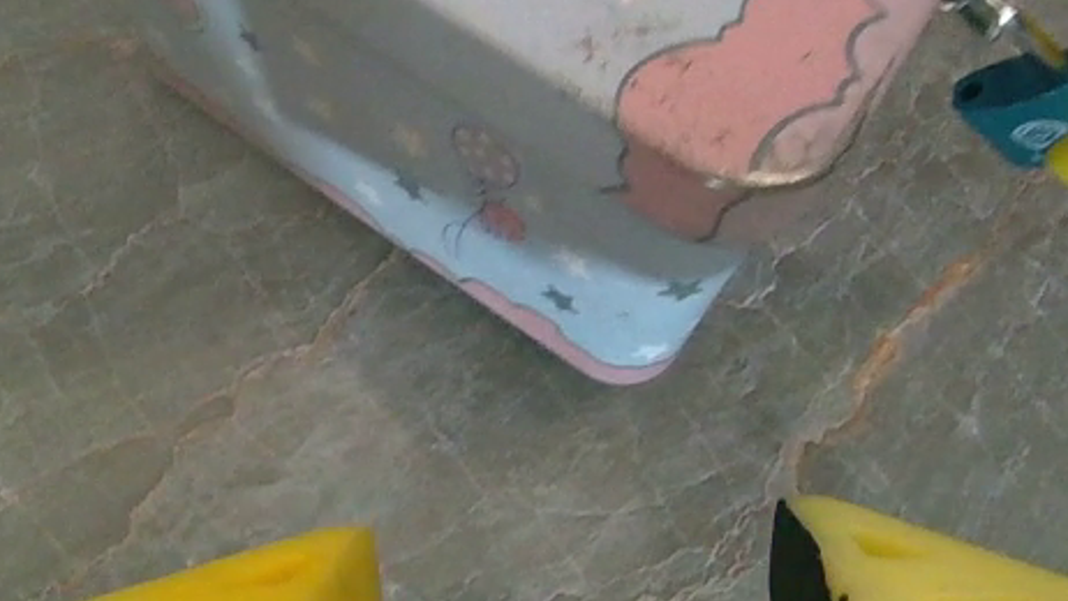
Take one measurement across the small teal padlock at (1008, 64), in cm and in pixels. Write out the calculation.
True span ≈ 2.2 cm
Edges: (962, 115), (1042, 29)
Span in the image = √((1042 − 962)² + (115 − 29)²) = 117 px
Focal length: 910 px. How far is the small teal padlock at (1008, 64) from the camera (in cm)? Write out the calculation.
Depth = focal length × true span ÷ span in the image = 910 × 2.2 ÷ 117 = 17.1 cm
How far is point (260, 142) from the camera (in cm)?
16.9
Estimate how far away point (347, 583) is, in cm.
8.3
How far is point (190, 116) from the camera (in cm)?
18.1
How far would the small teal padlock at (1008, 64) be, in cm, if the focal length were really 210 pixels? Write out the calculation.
Depth = focal length × true span ÷ span in the image = 210 × 2.2 ÷ 117 = 3.9 cm
